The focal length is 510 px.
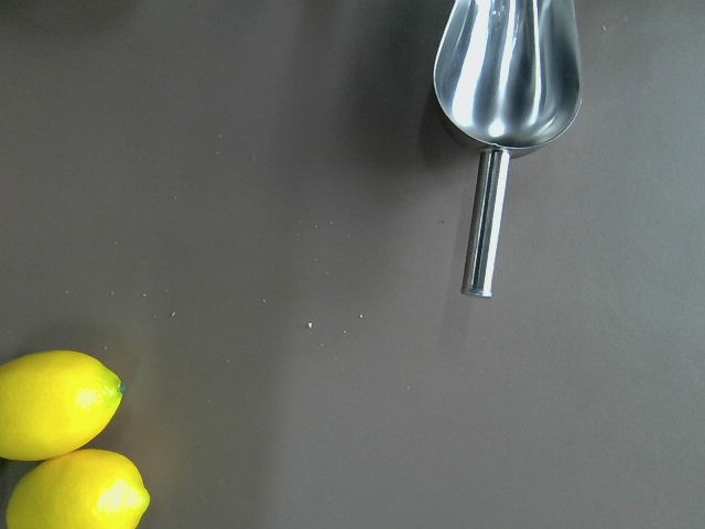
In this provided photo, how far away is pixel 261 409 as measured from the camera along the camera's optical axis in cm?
36.6

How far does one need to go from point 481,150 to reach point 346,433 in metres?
0.22

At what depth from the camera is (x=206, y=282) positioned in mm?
365

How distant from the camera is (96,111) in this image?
36.4 cm

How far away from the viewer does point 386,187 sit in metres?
0.37

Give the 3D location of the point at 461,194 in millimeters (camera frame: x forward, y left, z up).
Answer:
(369, -78, 50)

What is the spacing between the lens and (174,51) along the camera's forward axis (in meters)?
0.37

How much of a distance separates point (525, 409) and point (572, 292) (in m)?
0.09

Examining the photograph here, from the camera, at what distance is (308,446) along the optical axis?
0.37 meters

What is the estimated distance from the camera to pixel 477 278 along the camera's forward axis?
0.31 metres

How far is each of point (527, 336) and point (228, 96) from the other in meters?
0.28

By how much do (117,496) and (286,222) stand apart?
0.677ft

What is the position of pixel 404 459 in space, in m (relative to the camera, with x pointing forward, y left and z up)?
(0.367, -0.037, -0.141)

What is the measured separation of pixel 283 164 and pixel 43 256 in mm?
183

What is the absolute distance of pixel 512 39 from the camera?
0.35m

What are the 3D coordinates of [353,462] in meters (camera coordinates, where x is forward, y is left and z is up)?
(0.367, 0.001, -0.144)

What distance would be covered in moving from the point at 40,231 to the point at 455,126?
29.8 centimetres

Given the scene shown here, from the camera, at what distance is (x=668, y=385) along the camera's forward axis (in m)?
0.37
